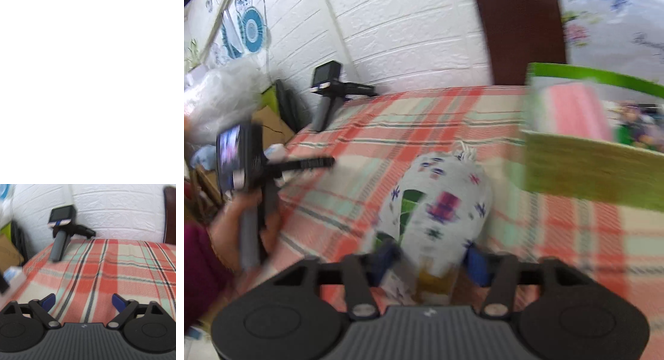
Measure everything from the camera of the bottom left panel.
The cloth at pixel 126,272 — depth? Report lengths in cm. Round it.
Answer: Depth: 20 cm.
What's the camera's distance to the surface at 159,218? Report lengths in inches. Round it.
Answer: Around 11 in.
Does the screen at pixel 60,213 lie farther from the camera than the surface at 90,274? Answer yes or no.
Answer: Yes.
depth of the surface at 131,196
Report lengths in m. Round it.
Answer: Roughly 0.26 m.
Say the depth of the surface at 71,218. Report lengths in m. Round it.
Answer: I'd say 0.25 m.
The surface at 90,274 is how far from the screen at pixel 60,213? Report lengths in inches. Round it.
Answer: That's roughly 8 in.
